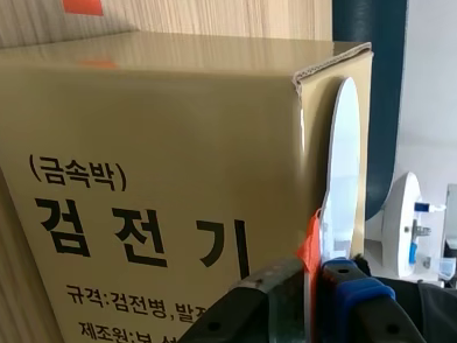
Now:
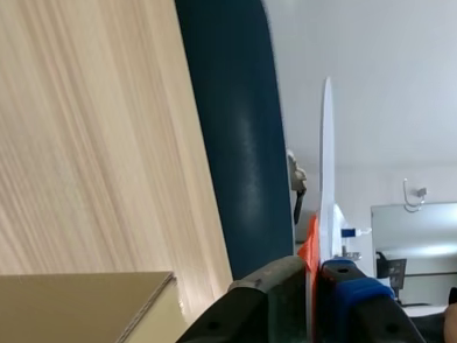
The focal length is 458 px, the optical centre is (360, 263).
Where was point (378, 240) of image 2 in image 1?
[448, 223]
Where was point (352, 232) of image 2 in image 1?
[425, 207]
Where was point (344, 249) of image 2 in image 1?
[415, 223]
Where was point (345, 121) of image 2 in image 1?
[438, 92]
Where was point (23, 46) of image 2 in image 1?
out of view
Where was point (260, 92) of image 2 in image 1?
[391, 6]
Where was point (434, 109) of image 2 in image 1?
out of view
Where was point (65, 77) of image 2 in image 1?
out of view
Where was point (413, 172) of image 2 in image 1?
out of view
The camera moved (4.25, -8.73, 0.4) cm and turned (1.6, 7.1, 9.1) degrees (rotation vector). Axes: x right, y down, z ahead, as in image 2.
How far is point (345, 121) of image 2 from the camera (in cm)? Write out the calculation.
In image 1: (438, 92)
Lens distortion: small
Corrected for the turn = (438, 92) rotated by (-1.6, -7.1, -9.1) degrees = (354, 102)
Disparity in y = 102 - 121 = -19 px
Pixels from centre = 102 - 263 = -161 px
Depth = (focal length * move down - pixels from centre * move ahead) / disparity = (458 * (-8.73) - (-161) * 0.4) / (-19) = (-3998.34 - (-64.4)) / (-19) = -3933.94 / (-19) = 207.0 cm
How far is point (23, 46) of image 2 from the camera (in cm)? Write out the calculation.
In image 1: out of view, so can't triangulate
Depth by eye ~ 24.8 cm
